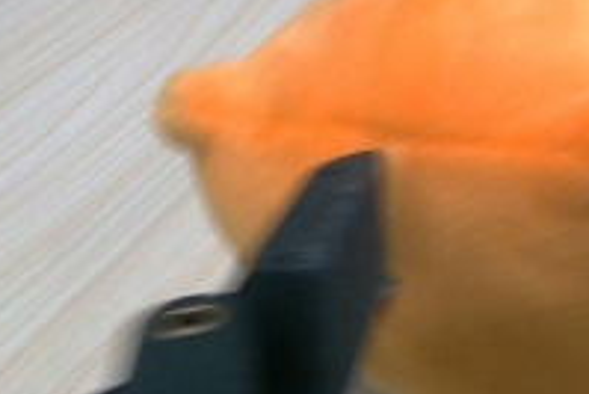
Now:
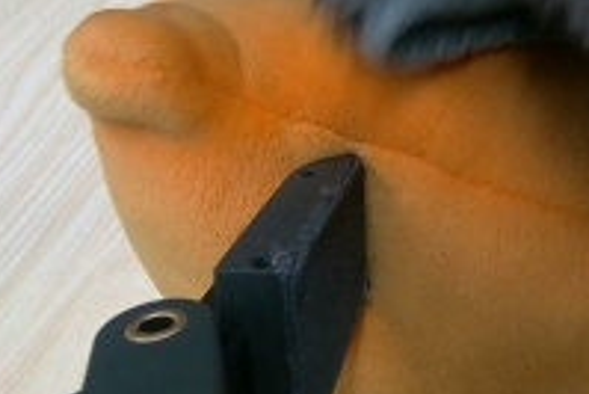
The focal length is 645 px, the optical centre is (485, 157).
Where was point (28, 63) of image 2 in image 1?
[213, 1]
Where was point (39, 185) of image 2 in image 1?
hidden
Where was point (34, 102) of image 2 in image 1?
[218, 36]
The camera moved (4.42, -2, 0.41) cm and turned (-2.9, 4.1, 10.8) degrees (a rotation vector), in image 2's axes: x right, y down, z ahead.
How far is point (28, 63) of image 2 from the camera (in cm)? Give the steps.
Same point in image 1: (213, 1)
Lens distortion: too large to triangulate
Depth by eye ≈ 30.0 cm
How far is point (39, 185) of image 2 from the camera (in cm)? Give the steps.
Same point in image 1: hidden, so can't triangulate
Depth by eye ≈ 24.4 cm
